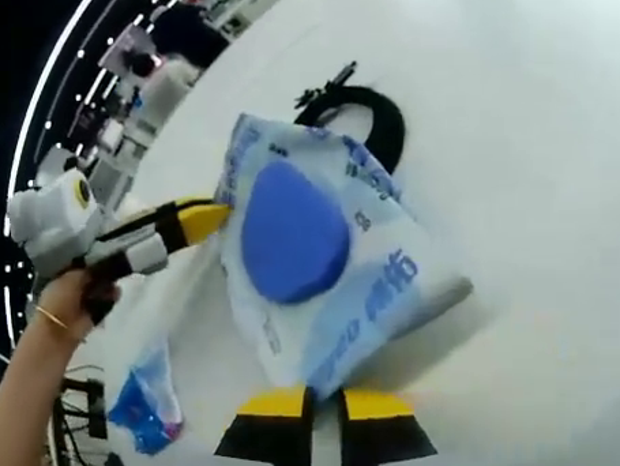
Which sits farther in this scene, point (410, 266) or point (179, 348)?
point (179, 348)

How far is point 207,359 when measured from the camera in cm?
20.7

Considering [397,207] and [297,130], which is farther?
[297,130]

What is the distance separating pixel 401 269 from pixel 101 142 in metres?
3.823

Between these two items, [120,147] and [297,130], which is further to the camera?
[120,147]

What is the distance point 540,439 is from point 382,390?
0.076m

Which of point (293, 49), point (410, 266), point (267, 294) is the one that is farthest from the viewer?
point (293, 49)

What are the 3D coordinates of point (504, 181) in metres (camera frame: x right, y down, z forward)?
(0.091, -0.026, 0.113)

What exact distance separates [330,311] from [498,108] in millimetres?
145

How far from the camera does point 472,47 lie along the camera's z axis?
0.155m

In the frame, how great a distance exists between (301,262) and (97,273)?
0.559 ft

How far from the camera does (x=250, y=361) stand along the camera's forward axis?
0.574ft

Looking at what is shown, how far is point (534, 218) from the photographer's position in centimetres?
9.7

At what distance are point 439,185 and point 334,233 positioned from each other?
0.195 feet

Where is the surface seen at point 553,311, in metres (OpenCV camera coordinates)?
(0.094, 0.028, 0.079)

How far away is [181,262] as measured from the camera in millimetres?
308

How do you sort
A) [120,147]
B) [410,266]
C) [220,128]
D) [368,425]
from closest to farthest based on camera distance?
1. [368,425]
2. [410,266]
3. [220,128]
4. [120,147]

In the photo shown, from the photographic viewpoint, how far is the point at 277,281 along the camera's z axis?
0.162 metres

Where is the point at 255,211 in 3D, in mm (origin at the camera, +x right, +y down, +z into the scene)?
(-38, -15, 200)

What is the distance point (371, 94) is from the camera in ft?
0.608

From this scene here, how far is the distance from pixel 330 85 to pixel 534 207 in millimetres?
174

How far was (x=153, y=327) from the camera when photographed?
0.308m

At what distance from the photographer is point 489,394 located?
8.3 cm
